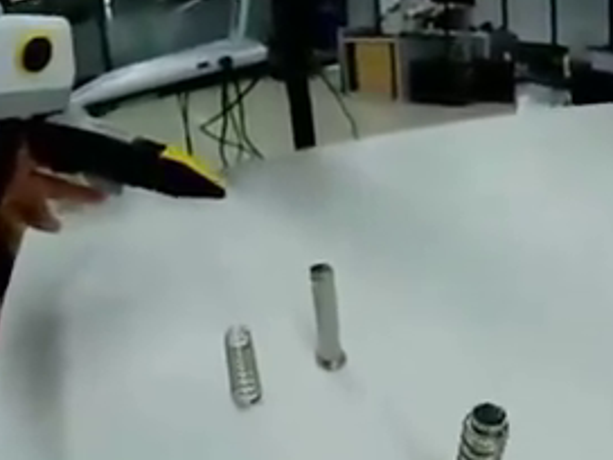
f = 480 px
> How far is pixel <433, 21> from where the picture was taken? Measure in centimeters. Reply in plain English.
In camera coordinates, pixel <433, 21> has a depth of 484.3 centimeters.
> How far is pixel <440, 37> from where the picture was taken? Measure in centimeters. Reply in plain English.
In camera coordinates, pixel <440, 37> has a depth of 465.9 centimeters.
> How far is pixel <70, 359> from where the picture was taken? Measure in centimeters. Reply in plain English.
In camera coordinates, pixel <70, 359> has a depth of 27.4 centimeters.
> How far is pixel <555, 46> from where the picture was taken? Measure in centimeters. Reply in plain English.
In camera coordinates, pixel <555, 46> has a depth of 456.2 centimeters.
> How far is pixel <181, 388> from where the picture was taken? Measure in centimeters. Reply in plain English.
In camera coordinates, pixel <181, 388> has a depth of 24.2 centimeters.
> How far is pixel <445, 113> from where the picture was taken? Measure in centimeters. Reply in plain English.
In camera coordinates, pixel <445, 113> has a depth of 439.4 centimeters.
